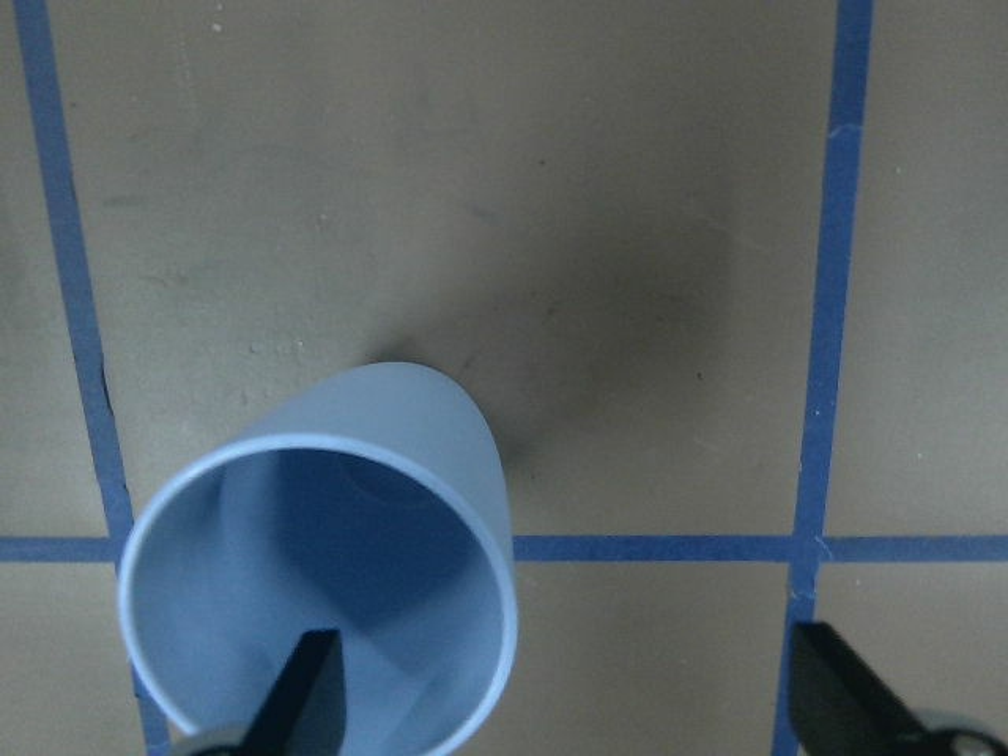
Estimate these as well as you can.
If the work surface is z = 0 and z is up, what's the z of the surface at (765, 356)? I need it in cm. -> 0.0
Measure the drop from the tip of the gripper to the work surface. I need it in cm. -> 8.8
